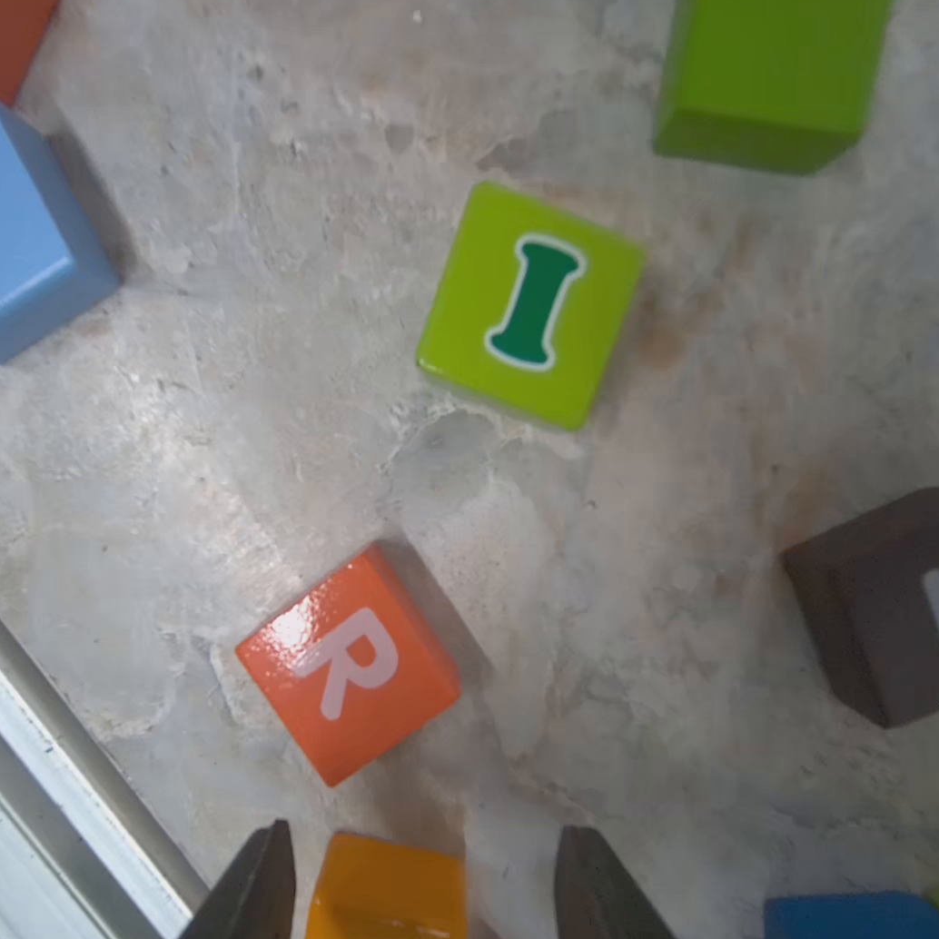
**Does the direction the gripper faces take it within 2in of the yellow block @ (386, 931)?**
yes

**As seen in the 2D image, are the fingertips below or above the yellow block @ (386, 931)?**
above

